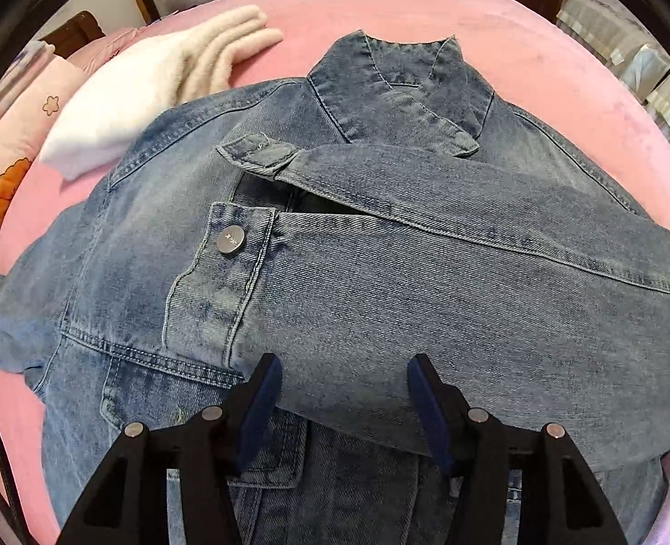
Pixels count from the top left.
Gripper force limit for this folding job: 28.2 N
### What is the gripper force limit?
28.2 N

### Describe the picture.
A blue denim jacket with one sleeve folded across its front lies on pink bedding, with two black gripper jaws over it and a folded white cloth behind.

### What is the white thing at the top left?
a folded fluffy white cloth

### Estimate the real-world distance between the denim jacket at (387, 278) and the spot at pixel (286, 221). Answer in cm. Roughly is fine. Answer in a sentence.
The segment joining the denim jacket at (387, 278) and the spot at pixel (286, 221) has a length of 5 centimetres.

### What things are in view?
denim jacket, folded white cloth, pink bedding, gripper jaws

